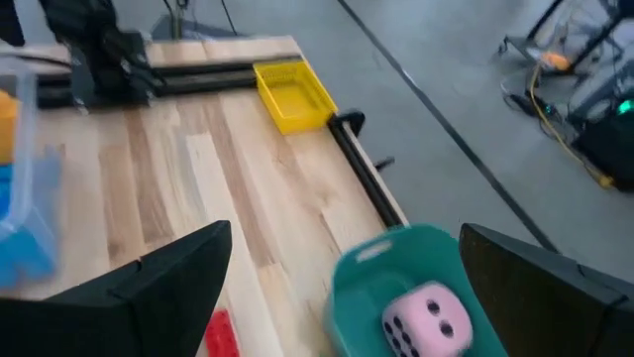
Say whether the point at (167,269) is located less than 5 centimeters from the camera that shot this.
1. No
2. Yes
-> 1
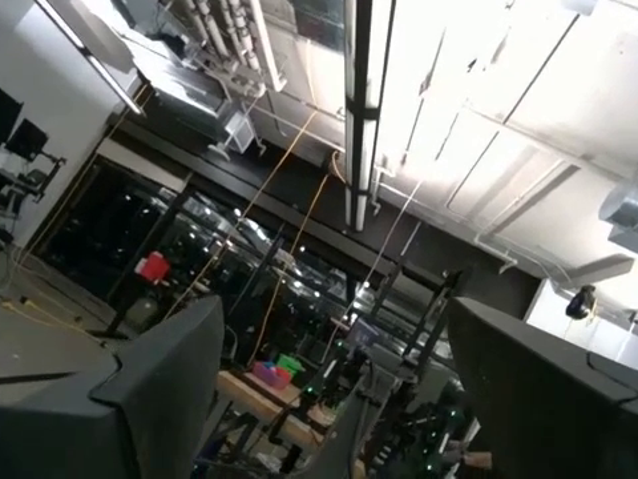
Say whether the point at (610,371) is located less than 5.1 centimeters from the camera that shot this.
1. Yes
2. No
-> 2
